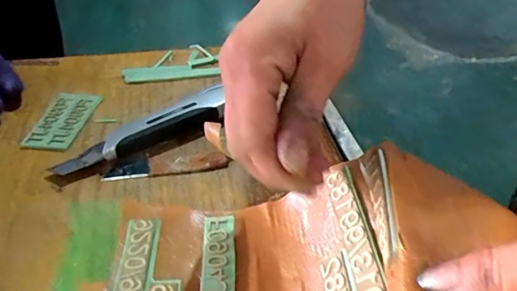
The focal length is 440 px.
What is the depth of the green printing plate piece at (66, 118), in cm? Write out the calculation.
Edges: (20, 146), (102, 97)
True span ~ 8.3 cm
Apparent span = sqrt((102 - 20)**2 + (146 - 97)**2) = 96 px
Distance from the camera = focal length * true span / apparent span = 440 * 8.3 / 96 = 38.0 cm
